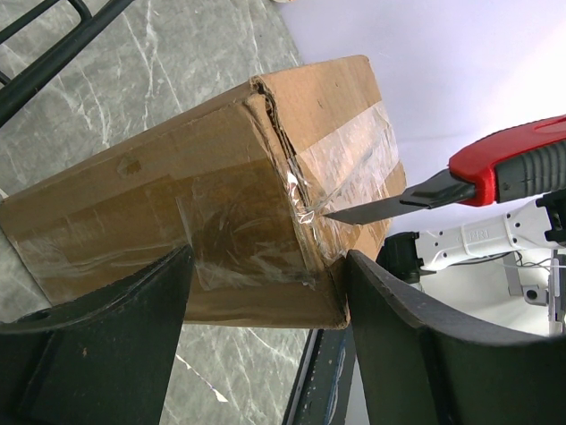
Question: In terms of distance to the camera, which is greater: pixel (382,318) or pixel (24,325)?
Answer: The farther one is pixel (382,318).

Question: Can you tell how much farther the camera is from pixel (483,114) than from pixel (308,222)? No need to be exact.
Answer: Just about 60 centimeters.

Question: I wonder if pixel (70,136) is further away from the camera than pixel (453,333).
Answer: yes

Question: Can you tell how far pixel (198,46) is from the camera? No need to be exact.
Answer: Roughly 44 centimeters.

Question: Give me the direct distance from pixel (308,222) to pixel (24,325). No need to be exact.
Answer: I'd say 8 centimeters.

